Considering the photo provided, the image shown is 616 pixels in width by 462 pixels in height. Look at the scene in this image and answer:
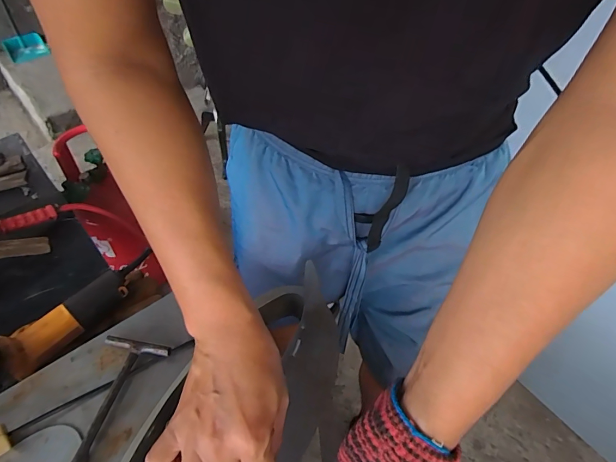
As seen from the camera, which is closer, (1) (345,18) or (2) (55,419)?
(1) (345,18)

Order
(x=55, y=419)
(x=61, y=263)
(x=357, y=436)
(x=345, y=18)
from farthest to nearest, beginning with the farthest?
1. (x=61, y=263)
2. (x=55, y=419)
3. (x=357, y=436)
4. (x=345, y=18)

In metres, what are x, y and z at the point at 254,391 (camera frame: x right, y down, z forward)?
(-0.040, 0.118, 0.277)

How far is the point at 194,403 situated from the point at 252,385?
1.88 inches

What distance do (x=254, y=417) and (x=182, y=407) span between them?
0.063m

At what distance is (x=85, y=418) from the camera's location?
363 millimetres

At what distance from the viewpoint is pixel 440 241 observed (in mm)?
492

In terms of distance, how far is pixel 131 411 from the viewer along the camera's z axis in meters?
0.375

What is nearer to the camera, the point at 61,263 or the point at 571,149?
the point at 571,149

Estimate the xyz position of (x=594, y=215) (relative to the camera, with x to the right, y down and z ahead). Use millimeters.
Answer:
(159, -9, 232)

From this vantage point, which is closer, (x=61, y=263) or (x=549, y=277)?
(x=549, y=277)

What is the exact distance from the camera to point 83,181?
97.5 centimetres

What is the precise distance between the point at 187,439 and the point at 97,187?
3.249ft

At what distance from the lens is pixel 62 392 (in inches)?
14.96

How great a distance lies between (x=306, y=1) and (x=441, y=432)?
0.270m

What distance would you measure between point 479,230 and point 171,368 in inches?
13.20

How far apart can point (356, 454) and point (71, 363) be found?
0.326 meters

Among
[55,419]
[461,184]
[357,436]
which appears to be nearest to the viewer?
[357,436]

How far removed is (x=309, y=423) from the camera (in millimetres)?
380

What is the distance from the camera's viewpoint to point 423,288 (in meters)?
0.536

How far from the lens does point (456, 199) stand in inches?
18.35

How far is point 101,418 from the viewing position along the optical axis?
35.8cm

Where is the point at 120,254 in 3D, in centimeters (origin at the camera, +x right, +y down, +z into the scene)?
(-58.0, 7.3, 111.5)
